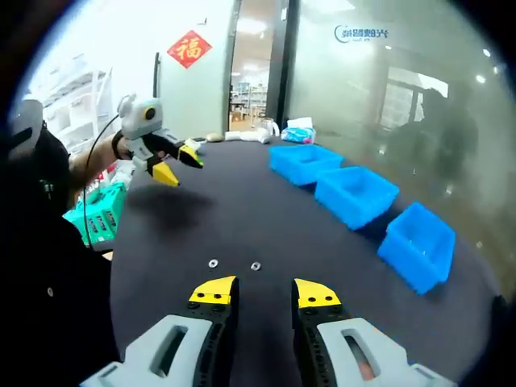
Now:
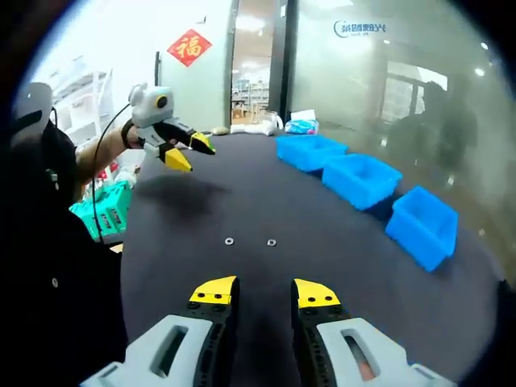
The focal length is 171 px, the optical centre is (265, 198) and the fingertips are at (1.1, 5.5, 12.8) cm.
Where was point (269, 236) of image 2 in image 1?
[256, 255]
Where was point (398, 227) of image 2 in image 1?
[391, 250]
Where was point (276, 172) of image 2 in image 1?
[268, 185]
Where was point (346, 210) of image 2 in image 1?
[338, 229]
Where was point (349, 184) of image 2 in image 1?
[341, 200]
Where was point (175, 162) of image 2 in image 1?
[162, 176]
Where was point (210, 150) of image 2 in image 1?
[197, 163]
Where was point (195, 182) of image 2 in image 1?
[185, 193]
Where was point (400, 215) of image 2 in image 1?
[393, 237]
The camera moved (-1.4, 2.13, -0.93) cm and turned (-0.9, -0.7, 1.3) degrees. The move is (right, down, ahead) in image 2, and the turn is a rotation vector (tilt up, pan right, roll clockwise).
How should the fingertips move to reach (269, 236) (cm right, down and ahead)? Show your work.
In image 1: (256, 255)
Lens distortion: too large to triangulate
Depth by eye ≈ 20.5 cm
Right of the camera = (x - centre x) × depth / focal length = (269 - 265) × 20.5 / 171 = 0.5 cm
Down from the camera = (y - centre y) × depth / focal length = (236 - 198) × 20.5 / 171 = 4.6 cm
From the fingertips = (right, down, depth) - fingertips = (0.5, 4.6, 20.5) - (1.1, 5.5, 12.8) = (-0.6, -0.9, 7.7) cm
Between the fingers? no
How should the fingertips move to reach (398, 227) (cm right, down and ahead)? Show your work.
In image 1: (391, 250)
Lens distortion: too large to triangulate
Depth by eye ≈ 18.7 cm
Right of the camera ≈ 19.0 cm
Down from the camera ≈ 4.2 cm
From the fingertips = (right, down, depth) - fingertips = (19.0, 4.2, 18.7) - (1.1, 5.5, 12.8) = (17.9, -1.3, 5.9) cm
Between the fingers? no
